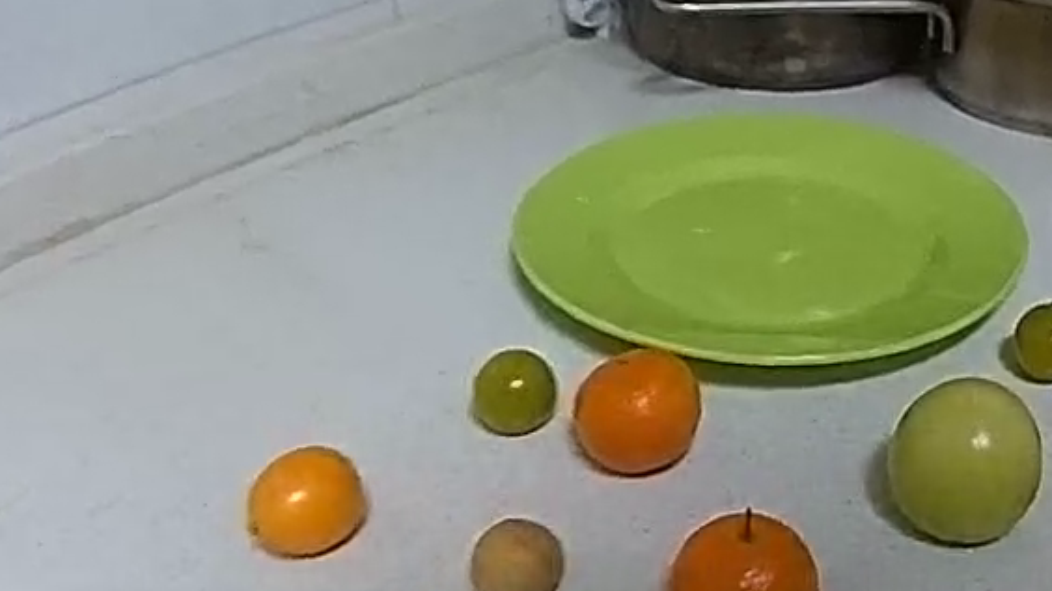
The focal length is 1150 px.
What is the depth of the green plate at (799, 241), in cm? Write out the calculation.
True size ≈ 21.7 cm
Opposite edges: (513, 241), (1026, 241)
Size in the image = 1026 − 513 = 513 px
Depth = focal length × true size / size in the image = 1150 × 21.7 / 513 = 48.6 cm
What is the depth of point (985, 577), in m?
0.319
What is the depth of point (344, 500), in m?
0.346
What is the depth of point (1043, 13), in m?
0.549
